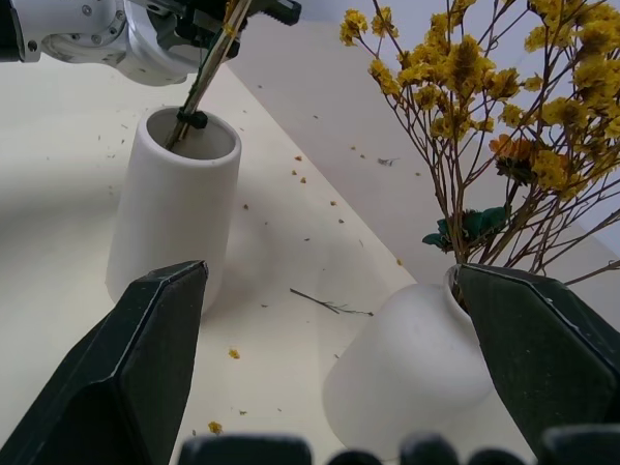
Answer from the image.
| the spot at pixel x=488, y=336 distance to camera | 9.2 cm. |
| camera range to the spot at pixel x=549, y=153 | 17.4 cm. |
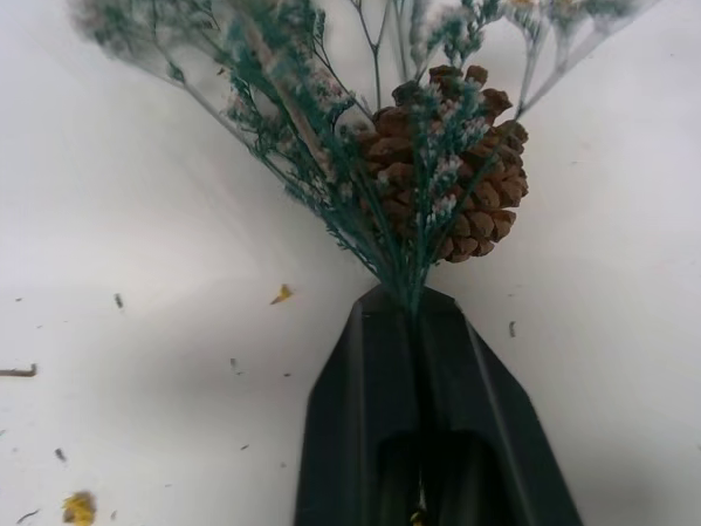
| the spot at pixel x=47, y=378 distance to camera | 10.8 cm. |
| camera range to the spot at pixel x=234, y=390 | 10.7 cm. |
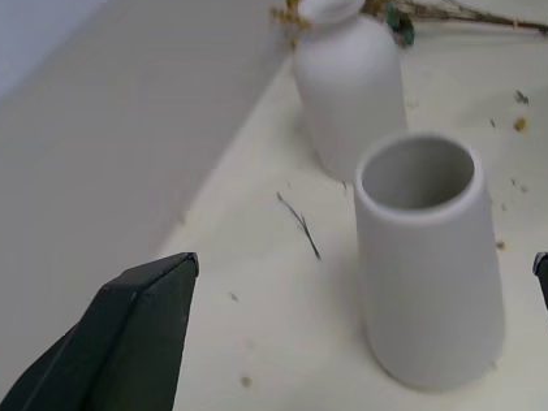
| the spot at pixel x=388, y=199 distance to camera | 24.1 cm. |
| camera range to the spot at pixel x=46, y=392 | 6.2 cm. |
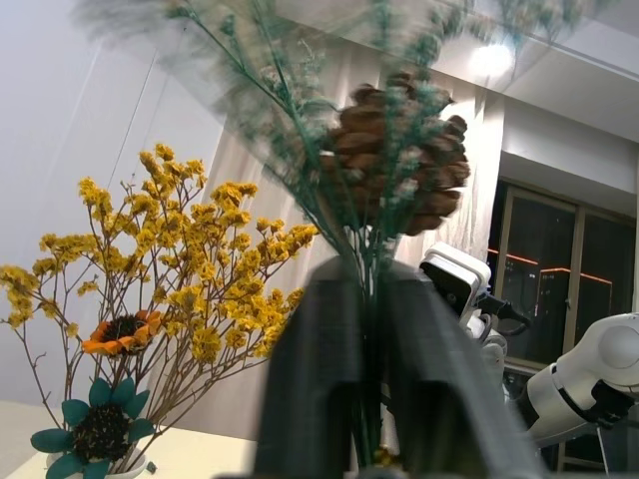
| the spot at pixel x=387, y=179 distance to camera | 8.4 cm. |
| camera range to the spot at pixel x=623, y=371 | 30.2 cm. |
